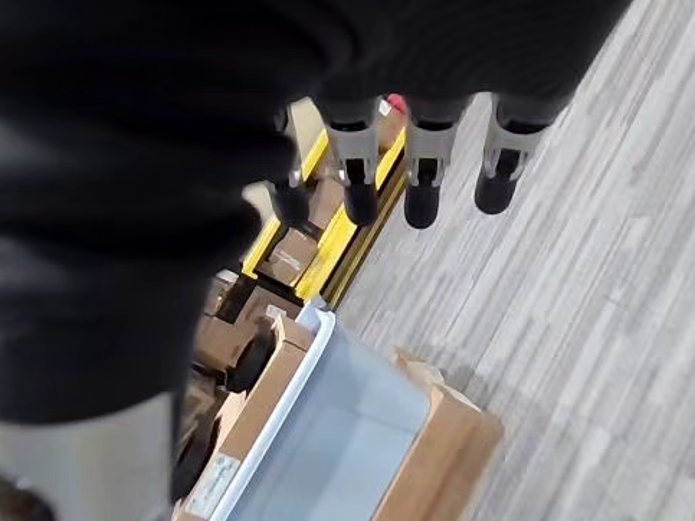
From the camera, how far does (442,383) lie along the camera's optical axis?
0.99m

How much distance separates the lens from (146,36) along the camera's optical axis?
0.06 m

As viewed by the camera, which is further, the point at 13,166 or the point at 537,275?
the point at 537,275

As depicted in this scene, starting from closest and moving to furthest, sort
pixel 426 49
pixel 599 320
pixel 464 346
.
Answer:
pixel 426 49 → pixel 599 320 → pixel 464 346

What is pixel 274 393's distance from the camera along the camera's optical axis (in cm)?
86.7

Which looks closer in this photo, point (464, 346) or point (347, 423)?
point (347, 423)

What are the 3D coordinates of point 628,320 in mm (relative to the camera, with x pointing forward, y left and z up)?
(803, -509, -108)

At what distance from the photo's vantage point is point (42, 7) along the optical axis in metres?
0.06

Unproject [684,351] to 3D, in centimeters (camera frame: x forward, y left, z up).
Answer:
(68.4, -52.3, -14.2)

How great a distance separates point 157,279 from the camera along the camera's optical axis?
7.5 cm

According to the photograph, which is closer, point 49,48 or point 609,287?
point 49,48

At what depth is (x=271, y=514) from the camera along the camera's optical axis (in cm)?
87.4

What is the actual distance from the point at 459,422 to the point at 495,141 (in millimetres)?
880

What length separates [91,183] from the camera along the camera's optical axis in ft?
0.22

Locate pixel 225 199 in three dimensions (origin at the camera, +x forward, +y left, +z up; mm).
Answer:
(78, 21, 10)

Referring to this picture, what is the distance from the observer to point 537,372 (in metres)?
0.94

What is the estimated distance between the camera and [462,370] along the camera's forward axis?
3.844ft

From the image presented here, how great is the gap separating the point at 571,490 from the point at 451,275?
0.81 metres

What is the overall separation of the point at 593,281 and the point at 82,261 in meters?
1.02

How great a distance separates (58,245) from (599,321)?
96.1 centimetres

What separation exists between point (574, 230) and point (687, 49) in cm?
48.7

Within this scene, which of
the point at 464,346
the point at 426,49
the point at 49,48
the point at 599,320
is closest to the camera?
the point at 49,48

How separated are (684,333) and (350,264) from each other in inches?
73.12
